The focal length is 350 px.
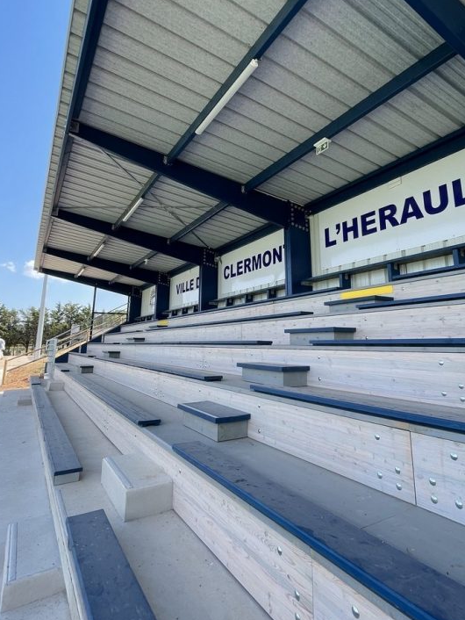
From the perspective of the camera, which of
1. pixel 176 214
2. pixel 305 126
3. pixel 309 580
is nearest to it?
pixel 309 580

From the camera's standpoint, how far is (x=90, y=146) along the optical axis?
15.8 feet

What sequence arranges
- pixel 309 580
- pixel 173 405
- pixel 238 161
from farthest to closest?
pixel 238 161 → pixel 173 405 → pixel 309 580

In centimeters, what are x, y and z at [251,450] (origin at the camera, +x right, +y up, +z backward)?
(8, -56, -155)

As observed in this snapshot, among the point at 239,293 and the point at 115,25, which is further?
the point at 239,293

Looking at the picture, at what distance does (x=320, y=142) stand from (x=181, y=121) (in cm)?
174

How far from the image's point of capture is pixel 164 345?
4841 millimetres

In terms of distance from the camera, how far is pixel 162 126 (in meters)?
4.20

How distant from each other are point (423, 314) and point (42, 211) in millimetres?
7395

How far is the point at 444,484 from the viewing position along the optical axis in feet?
3.17

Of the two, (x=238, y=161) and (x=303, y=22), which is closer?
(x=303, y=22)

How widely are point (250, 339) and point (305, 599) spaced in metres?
2.90

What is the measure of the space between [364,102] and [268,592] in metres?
4.05

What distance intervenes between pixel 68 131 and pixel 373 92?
11.8ft

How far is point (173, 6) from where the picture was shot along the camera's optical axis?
8.74 feet

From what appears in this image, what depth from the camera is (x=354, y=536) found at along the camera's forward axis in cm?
83

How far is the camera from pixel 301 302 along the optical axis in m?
3.95

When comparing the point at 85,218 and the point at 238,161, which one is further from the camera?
the point at 85,218

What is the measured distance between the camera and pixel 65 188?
6.30 m

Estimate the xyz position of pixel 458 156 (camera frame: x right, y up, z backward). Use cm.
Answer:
(261, 177, -370)

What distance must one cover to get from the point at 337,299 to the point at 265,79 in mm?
2352

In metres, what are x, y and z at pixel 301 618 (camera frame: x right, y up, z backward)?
(0.16, -0.69, -0.90)

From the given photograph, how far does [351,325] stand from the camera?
2.23m
